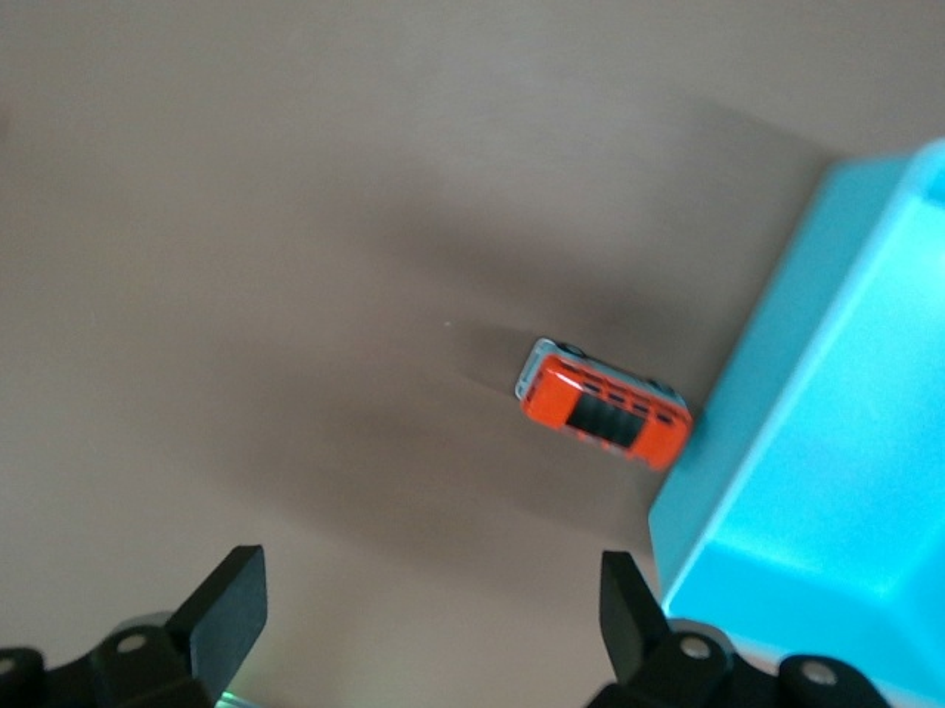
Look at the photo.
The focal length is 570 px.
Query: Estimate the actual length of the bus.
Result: Roughly 123 mm at its longest.
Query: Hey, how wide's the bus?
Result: Best guess: 51 mm.
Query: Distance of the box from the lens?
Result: 430 mm.
